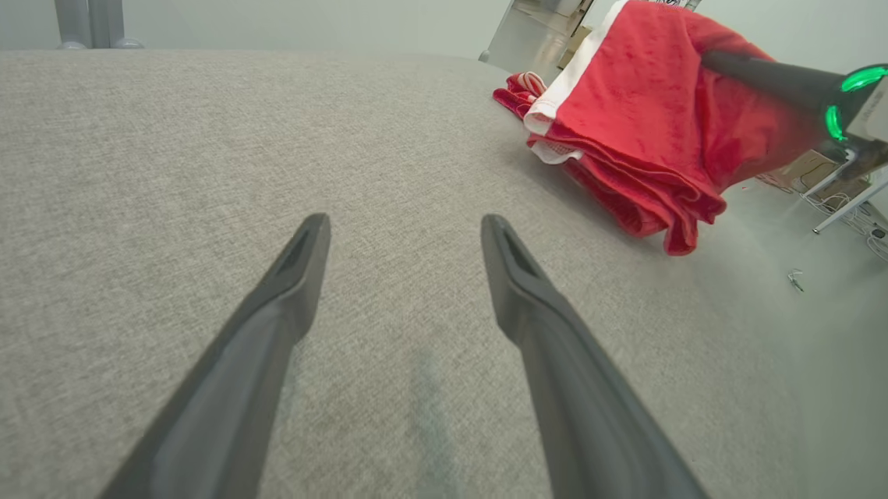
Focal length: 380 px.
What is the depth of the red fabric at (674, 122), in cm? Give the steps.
Real size ≈ 13.5 cm
Edge pixels: (603, 39), (729, 185)
Apparent size = sqrt((729 - 603)^2 + (185 - 39)^2) = 193 px
Distance = focal length * real size / apparent size = 380 * 13.5 / 193 = 26.6 cm
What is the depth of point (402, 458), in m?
0.110
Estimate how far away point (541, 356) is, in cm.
6.9
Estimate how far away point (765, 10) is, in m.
2.412
